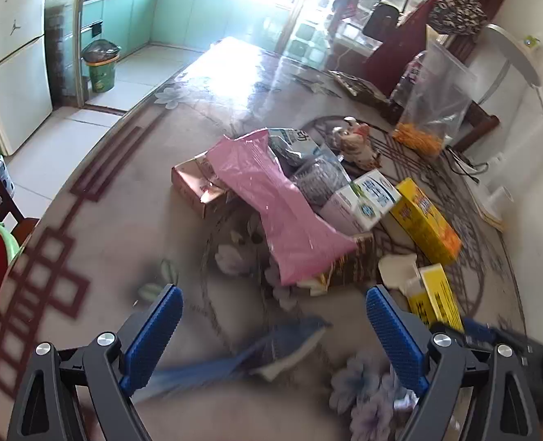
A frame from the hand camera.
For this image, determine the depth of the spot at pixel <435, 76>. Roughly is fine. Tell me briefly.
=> That's 40cm.
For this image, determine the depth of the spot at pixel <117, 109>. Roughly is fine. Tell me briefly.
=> That's 131cm.
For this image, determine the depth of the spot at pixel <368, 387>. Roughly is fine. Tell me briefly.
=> That's 18cm.
